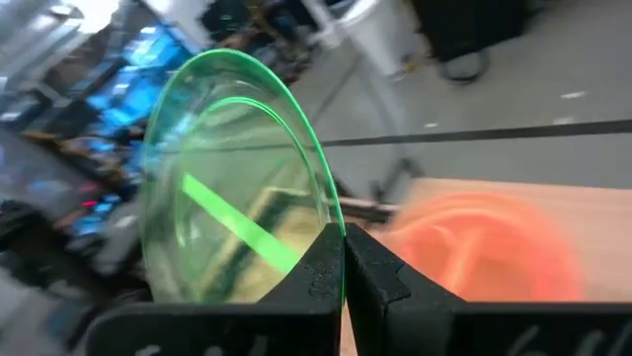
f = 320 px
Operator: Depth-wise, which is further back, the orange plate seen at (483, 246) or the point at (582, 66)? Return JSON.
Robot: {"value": "point at (582, 66)"}
